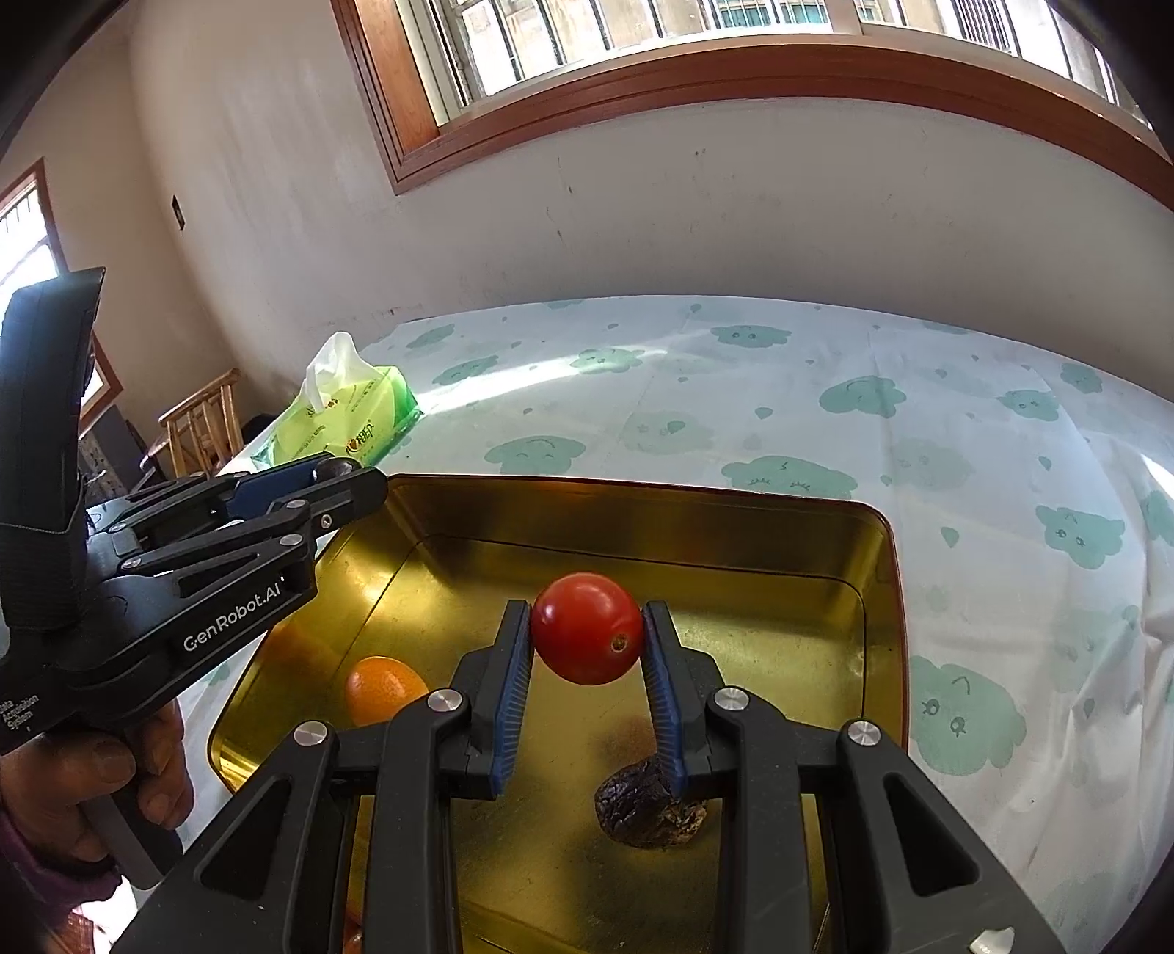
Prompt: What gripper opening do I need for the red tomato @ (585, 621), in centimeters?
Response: 2.8 centimeters

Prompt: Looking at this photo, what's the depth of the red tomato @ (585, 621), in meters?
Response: 0.103 meters

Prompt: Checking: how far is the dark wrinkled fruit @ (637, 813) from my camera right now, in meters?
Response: 0.102 meters

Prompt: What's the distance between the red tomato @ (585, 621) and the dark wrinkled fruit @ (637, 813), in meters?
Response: 0.060 meters

